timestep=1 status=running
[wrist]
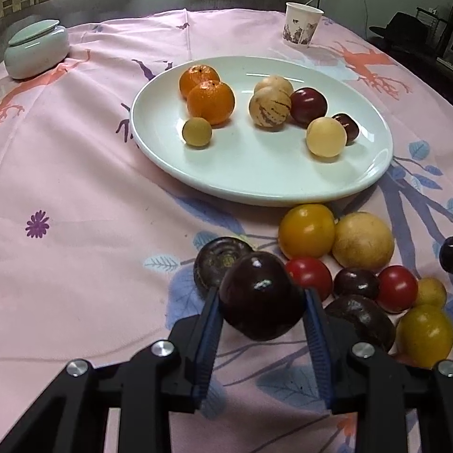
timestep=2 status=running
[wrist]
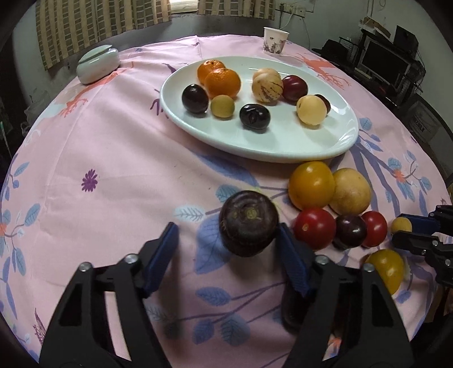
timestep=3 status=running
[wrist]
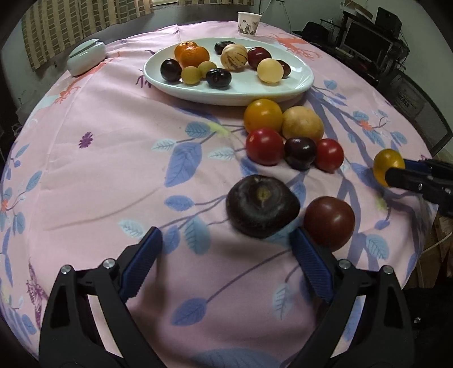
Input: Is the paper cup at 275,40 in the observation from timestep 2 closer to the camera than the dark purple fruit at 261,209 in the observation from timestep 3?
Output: No.
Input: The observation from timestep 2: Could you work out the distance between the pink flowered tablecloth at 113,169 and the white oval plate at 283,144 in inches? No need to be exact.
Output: 7 in.
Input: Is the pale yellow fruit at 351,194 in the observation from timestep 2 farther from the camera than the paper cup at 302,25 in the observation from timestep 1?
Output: No.
